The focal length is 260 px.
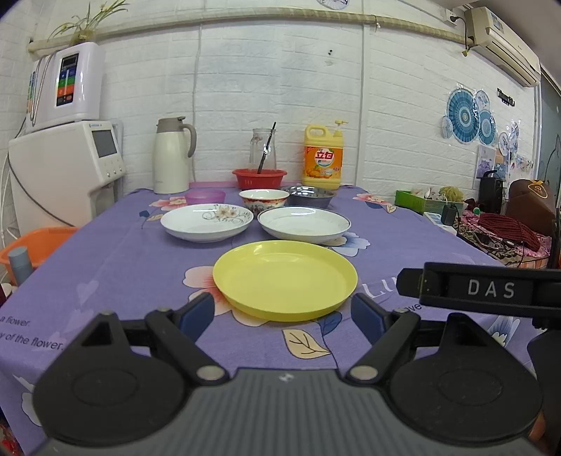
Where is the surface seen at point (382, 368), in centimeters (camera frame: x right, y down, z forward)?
(2.5, 3.6, 6.1)

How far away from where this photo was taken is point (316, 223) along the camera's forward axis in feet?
1.749

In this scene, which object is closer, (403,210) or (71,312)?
(71,312)

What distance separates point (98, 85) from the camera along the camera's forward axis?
24.35 inches

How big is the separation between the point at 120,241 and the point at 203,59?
0.763 m

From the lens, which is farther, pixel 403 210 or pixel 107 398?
pixel 403 210

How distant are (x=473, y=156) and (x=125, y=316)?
1678 millimetres

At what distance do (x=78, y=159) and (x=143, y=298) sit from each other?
25.54 inches

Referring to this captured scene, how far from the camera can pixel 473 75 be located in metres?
1.025

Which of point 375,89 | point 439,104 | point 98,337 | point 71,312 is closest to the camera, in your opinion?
point 98,337

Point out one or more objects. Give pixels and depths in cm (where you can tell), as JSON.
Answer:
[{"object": "steel bowl", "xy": [309, 195]}, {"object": "white thermos", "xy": [170, 156], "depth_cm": 76.4}, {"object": "yellow detergent bottle", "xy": [323, 158], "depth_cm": 91.0}, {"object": "yellow plate", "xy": [284, 280], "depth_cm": 34.0}, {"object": "water dispenser", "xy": [62, 168]}, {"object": "white floral plate", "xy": [207, 222], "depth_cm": 52.2}]

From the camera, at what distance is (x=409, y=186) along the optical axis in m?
1.169

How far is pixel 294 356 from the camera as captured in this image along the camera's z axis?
8.36 inches

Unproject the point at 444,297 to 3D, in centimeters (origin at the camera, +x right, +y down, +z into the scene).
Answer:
(6.5, 2.7, 9.3)

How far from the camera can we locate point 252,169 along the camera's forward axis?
2.778 feet

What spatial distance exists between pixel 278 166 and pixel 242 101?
29.2 cm

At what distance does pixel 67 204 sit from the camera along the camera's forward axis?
0.621m

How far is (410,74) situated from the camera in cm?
96.5
